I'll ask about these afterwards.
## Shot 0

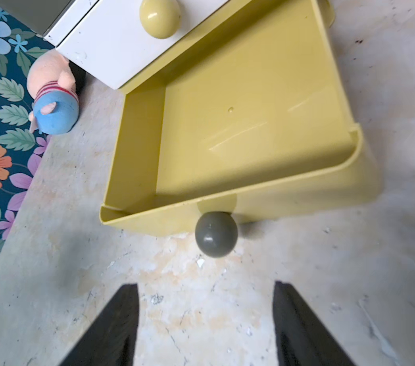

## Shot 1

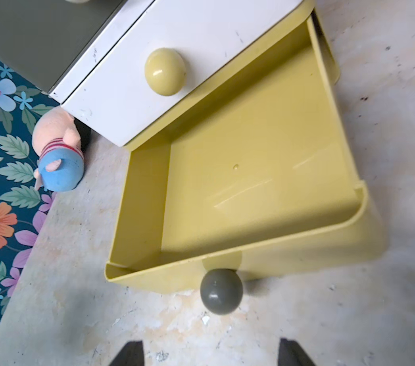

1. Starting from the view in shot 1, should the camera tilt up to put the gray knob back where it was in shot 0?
No
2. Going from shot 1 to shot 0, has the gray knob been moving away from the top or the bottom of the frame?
The bottom
